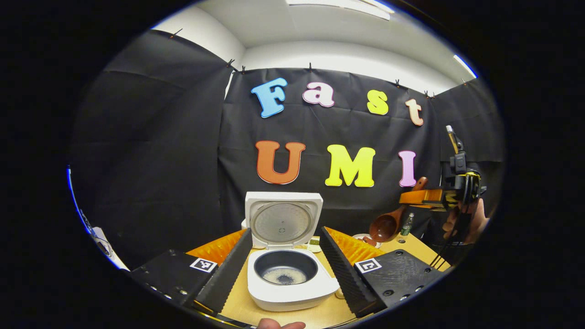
Between pixel (301,193) and pixel (396,141), the nearer to the camera turns out to be pixel (301,193).
Seen from the camera, pixel (331,132) lies at a depth of 91 centimetres.
The picture puts pixel (182,241) at a depth of 57 centimetres.
Along the camera's viewing axis, pixel (260,101) is 95 centimetres out.
Pixel (167,150) is at a depth of 56 centimetres.
distance from pixel (396,141) to pixel (331,132) is roughly 50 centimetres
The direct distance between pixel (260,101) and pixel (301,193) works out to 85 centimetres.
